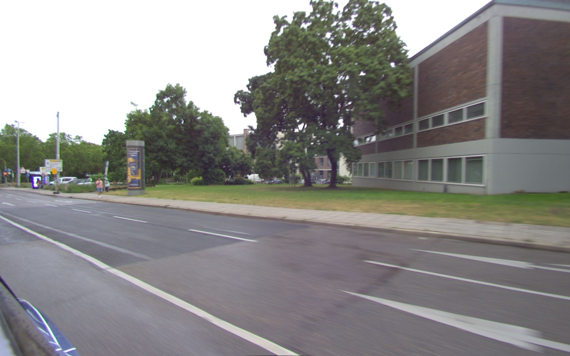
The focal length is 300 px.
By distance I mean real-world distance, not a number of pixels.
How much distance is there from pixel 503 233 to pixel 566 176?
13.3m

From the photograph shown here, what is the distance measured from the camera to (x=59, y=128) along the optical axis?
4146cm

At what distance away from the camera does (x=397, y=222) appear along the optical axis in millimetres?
8929

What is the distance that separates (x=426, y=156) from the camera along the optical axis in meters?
21.3

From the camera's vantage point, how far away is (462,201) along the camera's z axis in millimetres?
11863

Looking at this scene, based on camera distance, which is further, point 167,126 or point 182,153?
point 167,126

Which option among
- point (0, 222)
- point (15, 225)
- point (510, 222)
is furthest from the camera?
point (0, 222)

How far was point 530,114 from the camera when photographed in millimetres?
15505

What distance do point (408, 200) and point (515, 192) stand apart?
663 cm

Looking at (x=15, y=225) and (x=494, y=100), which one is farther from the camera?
(x=494, y=100)

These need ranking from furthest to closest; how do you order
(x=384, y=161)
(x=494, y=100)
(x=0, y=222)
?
1. (x=384, y=161)
2. (x=494, y=100)
3. (x=0, y=222)

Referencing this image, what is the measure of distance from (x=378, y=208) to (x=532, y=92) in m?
11.5

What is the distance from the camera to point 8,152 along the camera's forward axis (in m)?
74.9

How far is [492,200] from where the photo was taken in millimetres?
11735

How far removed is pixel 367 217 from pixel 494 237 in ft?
12.7

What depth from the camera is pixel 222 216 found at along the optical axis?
506 inches

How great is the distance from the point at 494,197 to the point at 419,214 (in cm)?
467

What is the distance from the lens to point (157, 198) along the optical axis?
22.7 m

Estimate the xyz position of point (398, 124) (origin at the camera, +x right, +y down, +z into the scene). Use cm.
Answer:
(1003, -433, 2517)

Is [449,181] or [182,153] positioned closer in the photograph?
[449,181]

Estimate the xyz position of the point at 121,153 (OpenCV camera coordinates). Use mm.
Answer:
(-38986, -5564, 72691)

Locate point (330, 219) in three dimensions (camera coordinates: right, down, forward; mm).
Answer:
(1709, 1398, 10115)

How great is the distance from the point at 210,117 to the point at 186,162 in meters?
9.35
